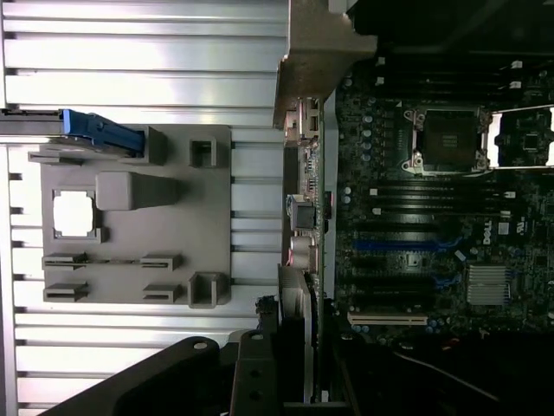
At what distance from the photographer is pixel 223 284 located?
1.293ft

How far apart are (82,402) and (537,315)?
1.544ft

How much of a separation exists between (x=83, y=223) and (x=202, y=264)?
5.47 inches

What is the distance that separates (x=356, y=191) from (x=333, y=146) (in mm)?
158

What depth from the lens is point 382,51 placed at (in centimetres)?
35.5

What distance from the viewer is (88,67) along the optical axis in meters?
0.388

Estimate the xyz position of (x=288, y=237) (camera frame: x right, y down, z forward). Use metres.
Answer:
(0.014, 0.027, 0.380)

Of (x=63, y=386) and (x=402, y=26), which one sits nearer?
(x=402, y=26)

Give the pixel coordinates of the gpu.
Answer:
(299,299)

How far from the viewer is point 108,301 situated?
0.398 meters

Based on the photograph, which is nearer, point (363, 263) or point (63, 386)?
point (363, 263)

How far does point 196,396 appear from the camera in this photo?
95 millimetres

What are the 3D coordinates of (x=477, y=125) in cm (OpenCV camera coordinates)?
(21.9, -9.5, 36.8)

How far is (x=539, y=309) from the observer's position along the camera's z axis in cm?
38.6

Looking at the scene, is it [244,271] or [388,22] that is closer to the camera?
[388,22]

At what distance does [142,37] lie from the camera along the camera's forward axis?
15.15 inches

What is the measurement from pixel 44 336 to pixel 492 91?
1.940 feet

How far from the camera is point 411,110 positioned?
36.9 centimetres
